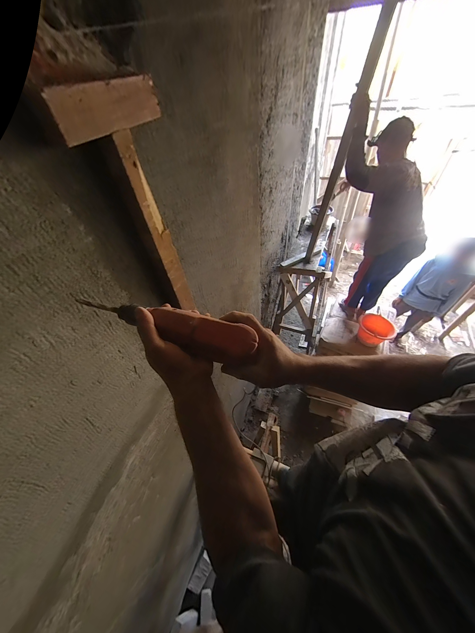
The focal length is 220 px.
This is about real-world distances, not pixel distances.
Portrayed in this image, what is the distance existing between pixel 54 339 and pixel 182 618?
7.952 feet

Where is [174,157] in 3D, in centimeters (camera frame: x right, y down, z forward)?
(-15.4, -39.1, 54.1)

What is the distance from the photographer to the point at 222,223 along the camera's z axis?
873 mm

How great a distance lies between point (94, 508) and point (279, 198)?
187.2 cm

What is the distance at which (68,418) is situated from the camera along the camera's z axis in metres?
0.436

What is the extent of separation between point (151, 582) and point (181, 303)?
4.472 feet

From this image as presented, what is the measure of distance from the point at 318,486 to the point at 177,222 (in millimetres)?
649

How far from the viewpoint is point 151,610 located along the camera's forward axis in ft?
3.540

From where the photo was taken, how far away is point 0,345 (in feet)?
1.016

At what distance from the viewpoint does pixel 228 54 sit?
640 mm

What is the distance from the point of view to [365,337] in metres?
1.896

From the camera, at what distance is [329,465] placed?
32.4cm

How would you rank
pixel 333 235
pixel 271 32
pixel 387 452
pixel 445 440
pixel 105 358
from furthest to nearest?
pixel 333 235, pixel 271 32, pixel 105 358, pixel 387 452, pixel 445 440

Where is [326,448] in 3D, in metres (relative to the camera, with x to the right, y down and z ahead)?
(0.150, 0.223, 0.371)

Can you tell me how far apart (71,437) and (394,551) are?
54.7cm

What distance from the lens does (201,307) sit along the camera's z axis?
33.43 inches

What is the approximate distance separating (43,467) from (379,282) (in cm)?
219.8

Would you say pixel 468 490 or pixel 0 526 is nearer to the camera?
pixel 468 490

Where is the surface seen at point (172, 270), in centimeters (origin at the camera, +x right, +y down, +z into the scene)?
(-16.9, -11.8, 57.1)

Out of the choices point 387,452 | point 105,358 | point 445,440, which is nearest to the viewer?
point 445,440

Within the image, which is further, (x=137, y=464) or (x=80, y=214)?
(x=137, y=464)

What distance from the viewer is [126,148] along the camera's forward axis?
14.68 inches

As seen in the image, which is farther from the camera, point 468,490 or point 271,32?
point 271,32
